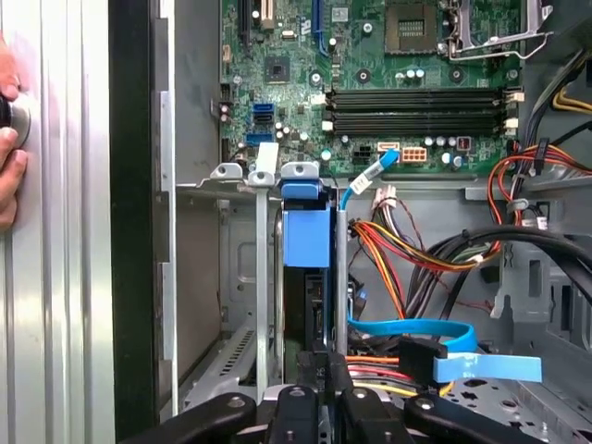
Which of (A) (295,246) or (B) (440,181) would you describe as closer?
(A) (295,246)

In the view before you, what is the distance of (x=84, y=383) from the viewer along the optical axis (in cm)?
35.2

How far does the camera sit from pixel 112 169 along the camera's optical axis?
16.0 centimetres

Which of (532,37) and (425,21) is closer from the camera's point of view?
(532,37)

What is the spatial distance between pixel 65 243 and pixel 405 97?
339 millimetres

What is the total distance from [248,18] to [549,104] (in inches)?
9.92

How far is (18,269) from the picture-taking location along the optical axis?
35.3 cm

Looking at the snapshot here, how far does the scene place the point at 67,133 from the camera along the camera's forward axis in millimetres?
345

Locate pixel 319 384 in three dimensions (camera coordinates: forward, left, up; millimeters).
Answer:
(133, -9, -57)

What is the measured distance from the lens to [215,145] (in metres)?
0.312

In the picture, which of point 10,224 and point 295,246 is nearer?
point 295,246

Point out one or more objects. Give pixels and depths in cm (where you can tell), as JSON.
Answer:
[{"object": "light blue flat cable", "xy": [416, 330]}, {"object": "disk", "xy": [306, 236], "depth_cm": 17.0}, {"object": "green motherboard", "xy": [371, 55], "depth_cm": 30.4}]

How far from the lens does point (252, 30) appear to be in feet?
1.018

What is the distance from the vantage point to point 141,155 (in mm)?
159

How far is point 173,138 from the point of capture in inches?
6.47

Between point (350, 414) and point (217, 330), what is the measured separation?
0.222m

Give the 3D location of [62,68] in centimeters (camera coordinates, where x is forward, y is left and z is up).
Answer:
(34.2, 22.1, 15.0)

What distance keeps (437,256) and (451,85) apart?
0.145 metres
